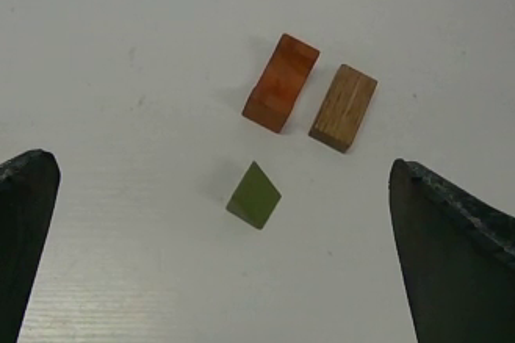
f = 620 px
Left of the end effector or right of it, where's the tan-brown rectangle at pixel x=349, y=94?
Right.
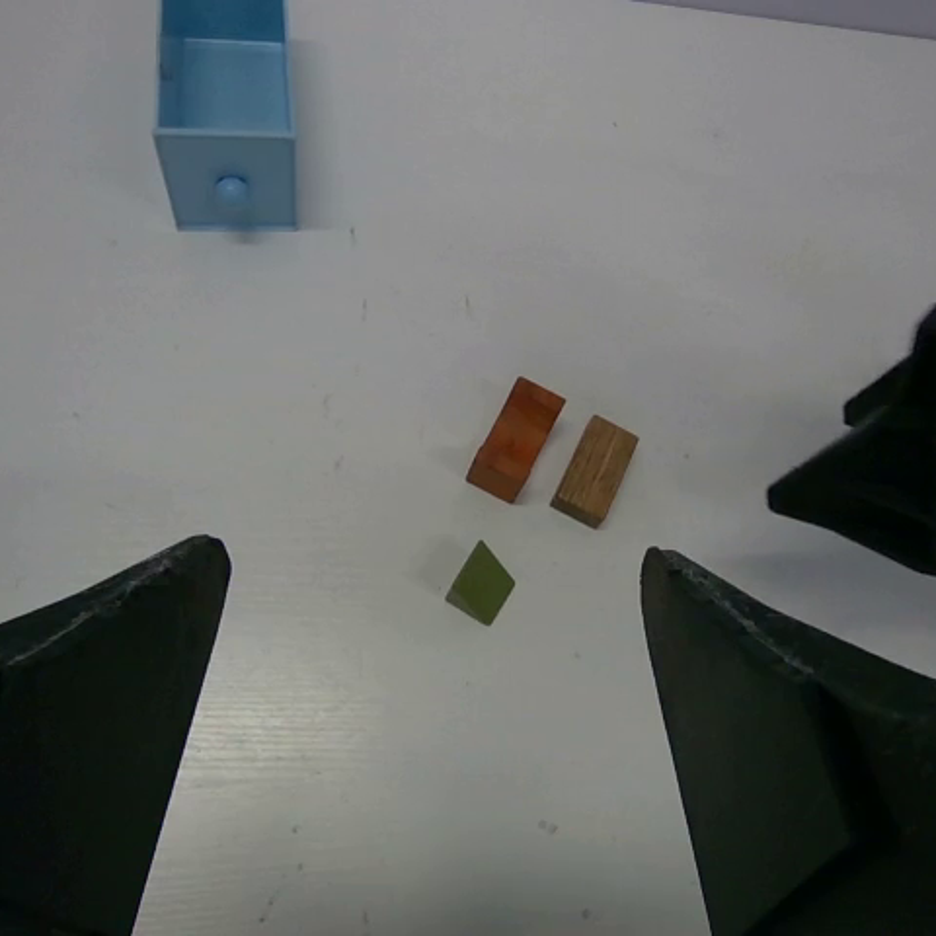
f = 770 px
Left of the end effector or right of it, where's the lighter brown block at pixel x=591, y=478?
Right.
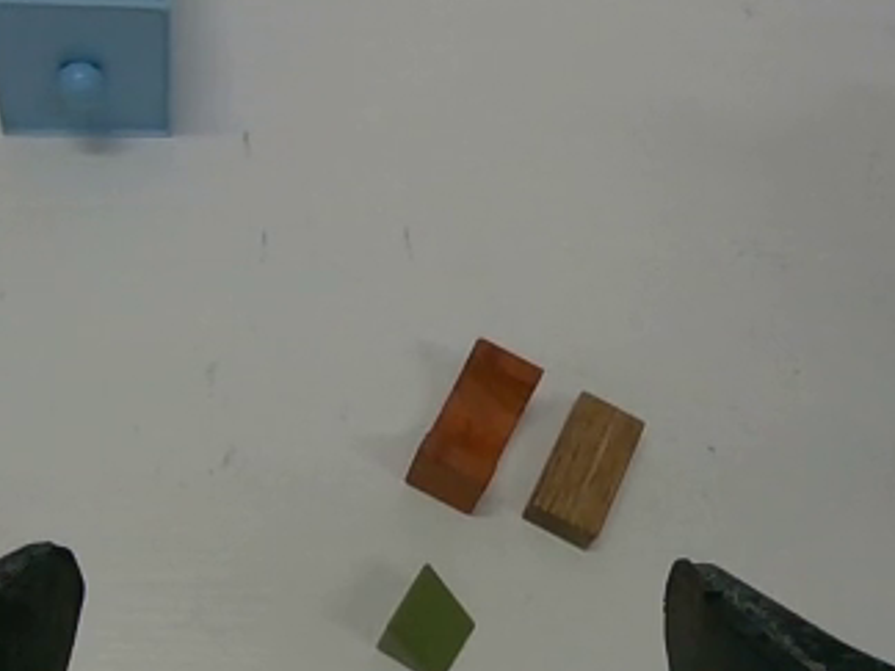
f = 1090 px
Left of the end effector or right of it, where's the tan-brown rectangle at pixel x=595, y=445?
Right.
